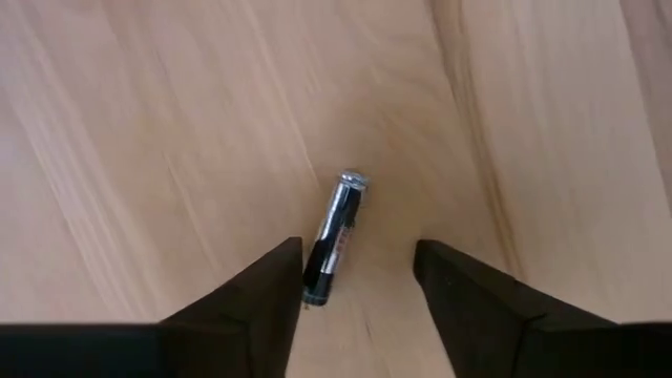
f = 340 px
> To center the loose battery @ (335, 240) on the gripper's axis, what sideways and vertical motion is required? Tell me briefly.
Shift 1cm to the left and 1cm up.
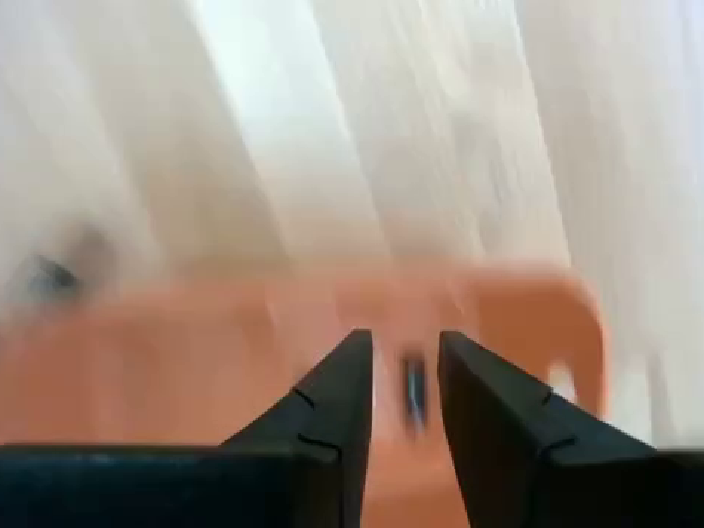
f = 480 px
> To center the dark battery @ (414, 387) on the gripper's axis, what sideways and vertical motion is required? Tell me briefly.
Shift 2cm to the right and 9cm down.
